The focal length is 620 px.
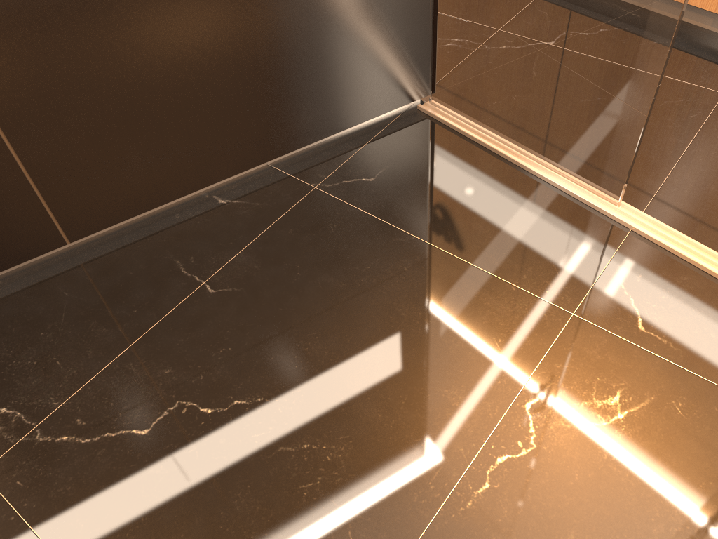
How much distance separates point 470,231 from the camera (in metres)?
2.07

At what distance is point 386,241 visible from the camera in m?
2.06

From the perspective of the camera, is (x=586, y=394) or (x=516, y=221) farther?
(x=516, y=221)

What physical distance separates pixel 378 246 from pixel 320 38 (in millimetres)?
722

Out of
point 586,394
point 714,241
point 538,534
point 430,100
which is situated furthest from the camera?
point 430,100

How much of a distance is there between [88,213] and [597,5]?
1.68 meters

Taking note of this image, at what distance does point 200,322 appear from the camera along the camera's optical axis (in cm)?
189

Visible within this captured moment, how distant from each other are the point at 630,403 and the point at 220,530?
1.08 metres

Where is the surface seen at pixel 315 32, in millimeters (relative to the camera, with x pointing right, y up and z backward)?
(-142, 782, -2055)

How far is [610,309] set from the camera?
1816 mm

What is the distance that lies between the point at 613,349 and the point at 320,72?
4.30ft

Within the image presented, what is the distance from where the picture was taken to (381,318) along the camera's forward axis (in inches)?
73.0

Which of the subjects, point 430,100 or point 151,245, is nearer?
point 151,245

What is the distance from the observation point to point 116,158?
1972 millimetres

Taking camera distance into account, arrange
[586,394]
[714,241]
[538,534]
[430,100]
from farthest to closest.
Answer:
[430,100], [714,241], [586,394], [538,534]

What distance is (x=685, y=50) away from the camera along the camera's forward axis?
268cm

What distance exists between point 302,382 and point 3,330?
973mm

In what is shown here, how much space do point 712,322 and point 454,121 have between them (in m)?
1.19

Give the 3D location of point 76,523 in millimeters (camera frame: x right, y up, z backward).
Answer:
(-687, -618, -1511)

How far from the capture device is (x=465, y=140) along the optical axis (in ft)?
7.82

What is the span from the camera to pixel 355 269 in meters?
1.99

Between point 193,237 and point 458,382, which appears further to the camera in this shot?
point 193,237

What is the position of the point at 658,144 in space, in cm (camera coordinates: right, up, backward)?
(110, 46, -229)
